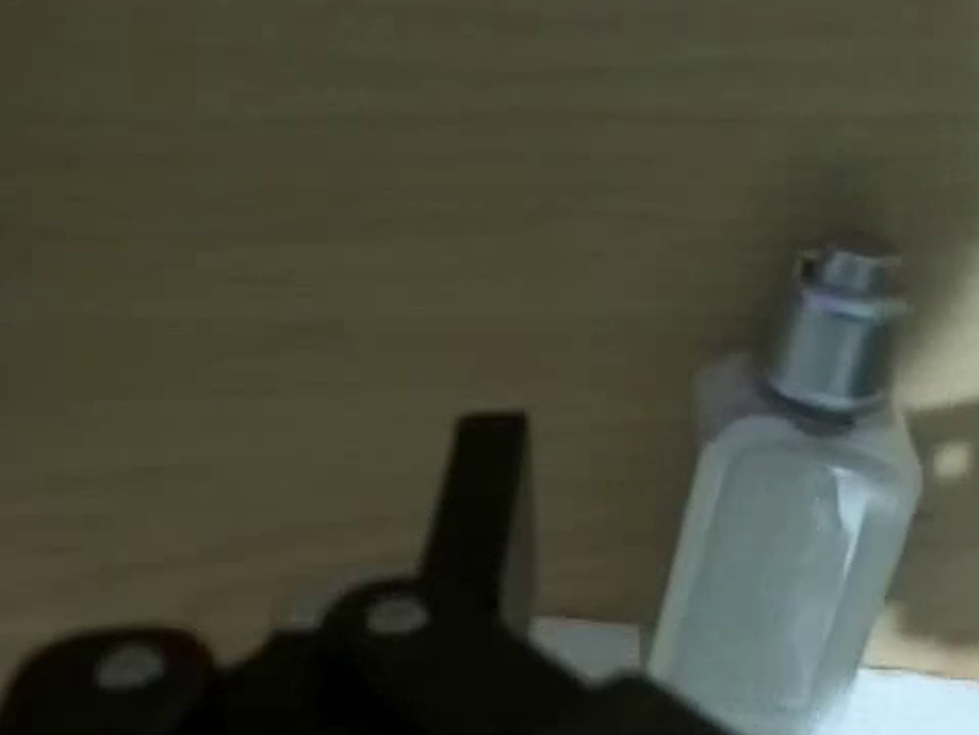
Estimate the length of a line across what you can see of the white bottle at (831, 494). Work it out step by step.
True size: about 3.0 cm
Edge pixels: (698, 471), (911, 508)
Size in the image = sqrt((911 - 698)^2 + (508 - 471)^2) = 216 px
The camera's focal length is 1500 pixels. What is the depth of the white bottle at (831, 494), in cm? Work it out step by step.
Distance = focal length * true size / size in the image = 1500 * 3.0 / 216 = 20.8 cm
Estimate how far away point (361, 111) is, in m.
0.199
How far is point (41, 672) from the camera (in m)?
0.106
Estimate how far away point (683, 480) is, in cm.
22.9
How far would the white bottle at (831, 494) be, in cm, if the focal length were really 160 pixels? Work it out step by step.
Distance = focal length * true size / size in the image = 160 * 3.0 / 216 = 2.2 cm
